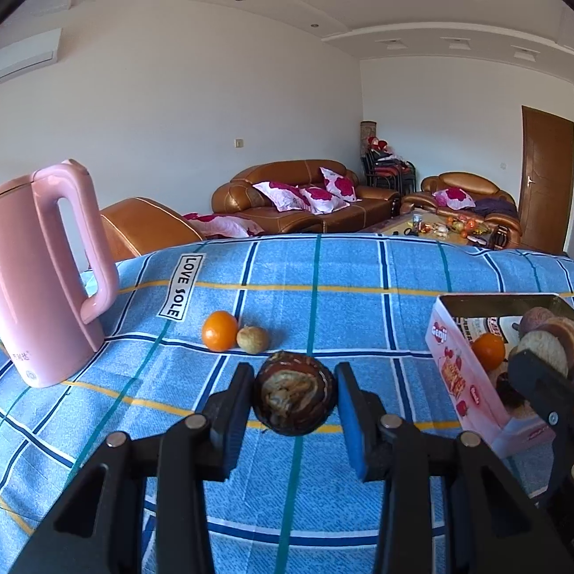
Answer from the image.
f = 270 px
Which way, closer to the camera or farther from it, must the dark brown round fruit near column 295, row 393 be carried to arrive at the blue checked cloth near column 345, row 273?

Farther

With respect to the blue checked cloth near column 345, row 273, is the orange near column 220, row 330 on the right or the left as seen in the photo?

Left

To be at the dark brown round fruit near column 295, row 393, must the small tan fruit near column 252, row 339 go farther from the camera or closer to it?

Closer

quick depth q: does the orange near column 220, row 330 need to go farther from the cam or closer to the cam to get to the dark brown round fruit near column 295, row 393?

Closer

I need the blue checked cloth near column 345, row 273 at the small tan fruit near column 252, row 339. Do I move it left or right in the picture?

Left

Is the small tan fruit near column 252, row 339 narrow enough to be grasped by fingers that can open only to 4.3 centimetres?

Yes

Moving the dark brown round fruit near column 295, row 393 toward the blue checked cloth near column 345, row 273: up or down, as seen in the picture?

Up

